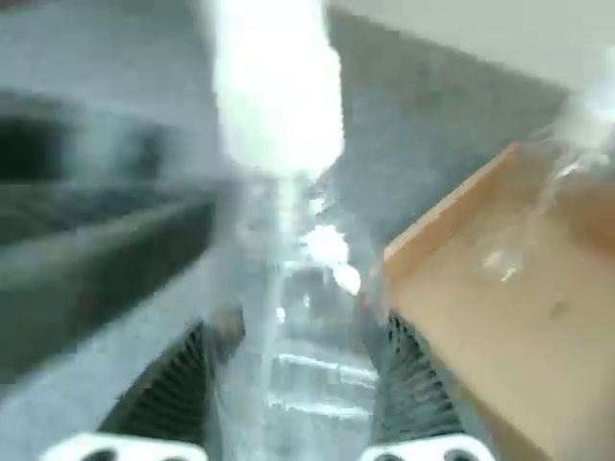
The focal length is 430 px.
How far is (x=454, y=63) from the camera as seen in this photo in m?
0.430

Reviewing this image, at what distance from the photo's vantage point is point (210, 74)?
44.8 centimetres

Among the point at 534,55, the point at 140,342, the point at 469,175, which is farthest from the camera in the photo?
the point at 534,55

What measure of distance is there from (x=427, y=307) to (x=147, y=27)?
1.546ft

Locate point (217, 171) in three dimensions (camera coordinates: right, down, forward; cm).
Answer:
(-8.3, -4.9, 35.4)

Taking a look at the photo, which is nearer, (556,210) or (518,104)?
(556,210)

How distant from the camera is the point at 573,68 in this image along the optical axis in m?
0.365

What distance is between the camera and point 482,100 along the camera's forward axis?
0.400 metres

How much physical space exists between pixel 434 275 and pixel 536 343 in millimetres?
69

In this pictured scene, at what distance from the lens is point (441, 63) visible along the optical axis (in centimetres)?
43.8

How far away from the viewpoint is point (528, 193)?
0.300 m

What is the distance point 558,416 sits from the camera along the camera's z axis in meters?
0.223

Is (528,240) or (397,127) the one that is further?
(397,127)

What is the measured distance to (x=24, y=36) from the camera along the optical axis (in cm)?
52.5

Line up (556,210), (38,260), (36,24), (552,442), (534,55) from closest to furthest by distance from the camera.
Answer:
(38,260) < (552,442) < (556,210) < (534,55) < (36,24)

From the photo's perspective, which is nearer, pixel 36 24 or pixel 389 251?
pixel 389 251

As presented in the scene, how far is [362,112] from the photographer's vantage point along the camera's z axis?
397 millimetres

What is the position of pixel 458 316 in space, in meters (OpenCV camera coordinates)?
(0.084, 0.052, 0.261)

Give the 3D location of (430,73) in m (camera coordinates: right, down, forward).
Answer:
(0.110, -0.156, 0.432)

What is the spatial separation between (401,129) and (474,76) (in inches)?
4.35

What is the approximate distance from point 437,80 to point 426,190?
0.500ft

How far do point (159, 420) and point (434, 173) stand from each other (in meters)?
0.302

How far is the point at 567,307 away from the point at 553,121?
0.620 ft
